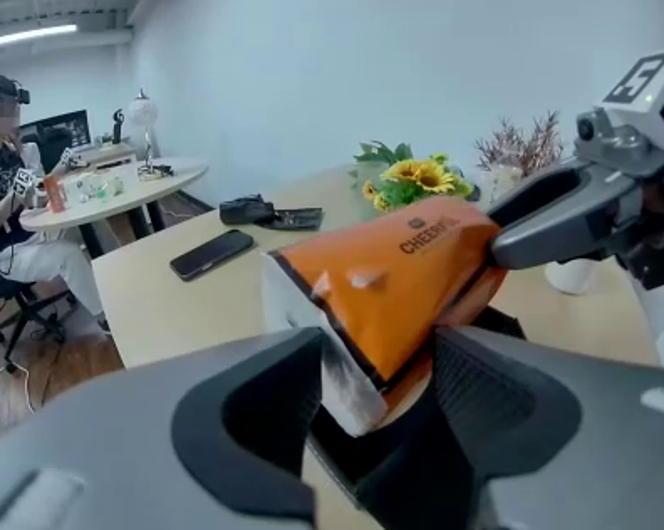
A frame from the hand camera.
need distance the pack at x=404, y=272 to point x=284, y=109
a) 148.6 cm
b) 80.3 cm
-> a) 148.6 cm
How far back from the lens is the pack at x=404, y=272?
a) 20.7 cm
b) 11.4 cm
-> b) 11.4 cm
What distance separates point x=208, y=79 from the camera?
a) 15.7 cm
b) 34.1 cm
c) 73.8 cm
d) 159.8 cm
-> d) 159.8 cm
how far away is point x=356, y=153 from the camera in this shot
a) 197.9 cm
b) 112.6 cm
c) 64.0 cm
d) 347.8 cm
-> b) 112.6 cm
